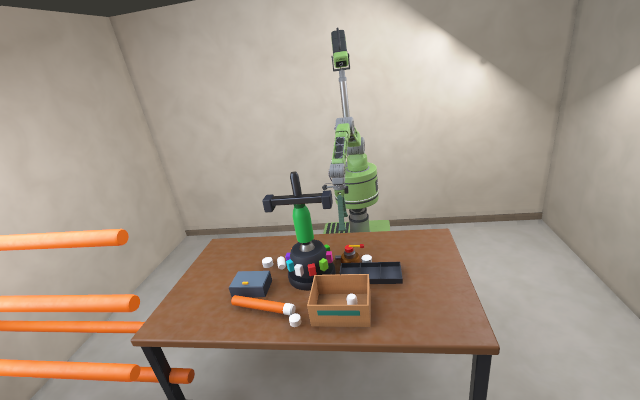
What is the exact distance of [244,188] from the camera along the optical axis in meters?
3.82

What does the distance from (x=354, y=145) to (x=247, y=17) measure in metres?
1.82

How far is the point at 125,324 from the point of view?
1.81 m

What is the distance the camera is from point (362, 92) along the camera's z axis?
3.17 metres

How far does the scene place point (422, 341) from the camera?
4.474ft

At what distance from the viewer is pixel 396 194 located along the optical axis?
11.763ft

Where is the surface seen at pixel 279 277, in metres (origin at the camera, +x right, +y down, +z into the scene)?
(-0.240, 0.459, 1.896)

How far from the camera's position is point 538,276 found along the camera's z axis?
269.6 centimetres

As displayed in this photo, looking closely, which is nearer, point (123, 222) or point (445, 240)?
point (445, 240)

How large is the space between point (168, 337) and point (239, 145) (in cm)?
239.5

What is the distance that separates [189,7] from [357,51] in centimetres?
165.8

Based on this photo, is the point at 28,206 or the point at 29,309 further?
the point at 28,206

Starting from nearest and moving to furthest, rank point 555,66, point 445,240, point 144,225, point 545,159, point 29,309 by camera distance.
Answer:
point 29,309, point 445,240, point 555,66, point 545,159, point 144,225

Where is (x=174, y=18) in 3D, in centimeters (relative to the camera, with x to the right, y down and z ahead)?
(-141.6, -176.6, 311.4)

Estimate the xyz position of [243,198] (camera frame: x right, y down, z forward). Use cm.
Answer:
(-92.9, -1.8, 388.5)

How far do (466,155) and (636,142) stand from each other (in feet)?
4.29

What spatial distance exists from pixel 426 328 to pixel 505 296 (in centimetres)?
152.0

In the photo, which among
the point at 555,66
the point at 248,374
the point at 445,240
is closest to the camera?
the point at 445,240

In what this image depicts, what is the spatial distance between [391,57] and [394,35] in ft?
0.60

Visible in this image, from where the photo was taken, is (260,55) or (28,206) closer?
(28,206)

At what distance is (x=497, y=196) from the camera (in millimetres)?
3434

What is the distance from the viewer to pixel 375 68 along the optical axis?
3.06 meters

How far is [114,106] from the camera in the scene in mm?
3193
